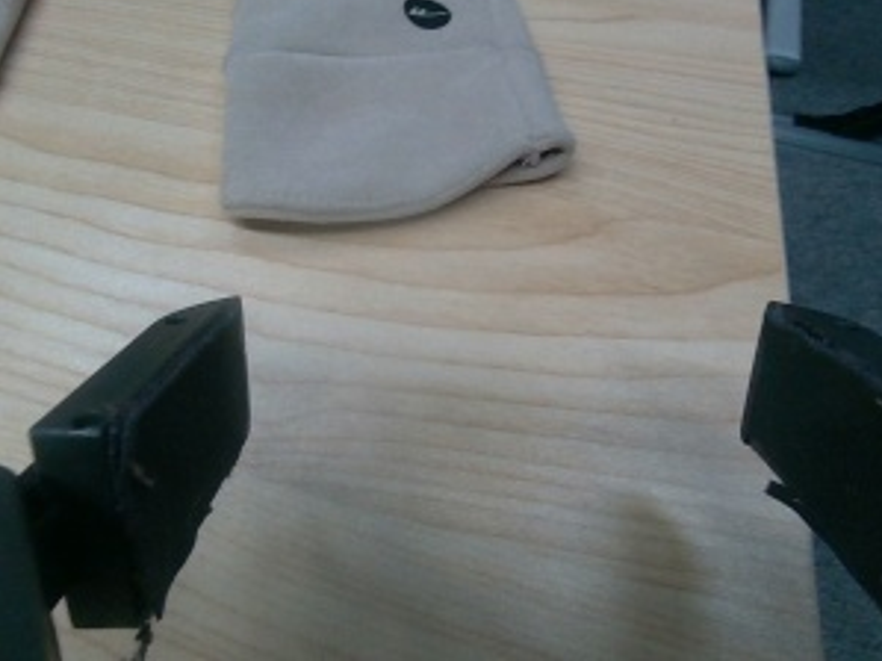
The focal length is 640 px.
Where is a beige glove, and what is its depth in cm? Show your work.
Pixel: (393, 110)
Edges: (228, 87), (547, 87)
Size in pixels = 547 - 228 = 319 px
True size: about 8.5 cm
Distance from the camera = focal length * true size / size in pixels = 640 * 8.5 / 319 = 17.1 cm
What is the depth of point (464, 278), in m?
0.144
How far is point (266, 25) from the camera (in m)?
0.183
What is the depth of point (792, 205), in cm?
101.6
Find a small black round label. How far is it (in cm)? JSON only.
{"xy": [426, 13], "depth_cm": 18.9}
